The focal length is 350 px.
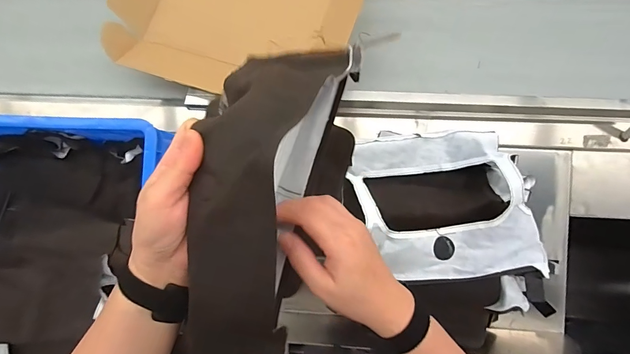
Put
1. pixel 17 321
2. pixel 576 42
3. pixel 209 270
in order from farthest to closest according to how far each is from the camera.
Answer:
pixel 576 42 → pixel 17 321 → pixel 209 270

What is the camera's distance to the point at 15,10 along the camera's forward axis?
972mm

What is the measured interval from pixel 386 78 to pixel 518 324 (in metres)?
0.56

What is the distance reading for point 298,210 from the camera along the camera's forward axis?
0.32 meters

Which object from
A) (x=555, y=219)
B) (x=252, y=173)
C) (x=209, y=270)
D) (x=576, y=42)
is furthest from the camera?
(x=576, y=42)

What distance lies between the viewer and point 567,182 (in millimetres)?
680

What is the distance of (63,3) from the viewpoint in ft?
3.32

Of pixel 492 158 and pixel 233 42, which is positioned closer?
pixel 492 158

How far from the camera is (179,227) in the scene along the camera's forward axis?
27.6 centimetres

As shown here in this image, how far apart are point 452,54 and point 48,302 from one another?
2.898ft

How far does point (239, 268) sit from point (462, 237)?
42.6cm

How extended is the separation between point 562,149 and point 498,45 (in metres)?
0.27

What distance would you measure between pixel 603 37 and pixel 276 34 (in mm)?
737

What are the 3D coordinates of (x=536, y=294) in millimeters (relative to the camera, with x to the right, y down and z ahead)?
(355, 188, 556)

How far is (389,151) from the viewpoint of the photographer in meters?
0.59

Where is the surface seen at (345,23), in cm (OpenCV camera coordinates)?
(5.7, -29.0, 65.5)

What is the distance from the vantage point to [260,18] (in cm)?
80.0

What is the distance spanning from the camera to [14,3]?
0.97 m

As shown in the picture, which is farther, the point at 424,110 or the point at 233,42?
the point at 233,42

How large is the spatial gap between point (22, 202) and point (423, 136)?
798 mm

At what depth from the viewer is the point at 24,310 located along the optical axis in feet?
1.70

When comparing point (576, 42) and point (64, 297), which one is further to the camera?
point (576, 42)

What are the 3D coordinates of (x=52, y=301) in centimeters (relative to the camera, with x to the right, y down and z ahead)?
(-40.0, 19.0, 52.9)
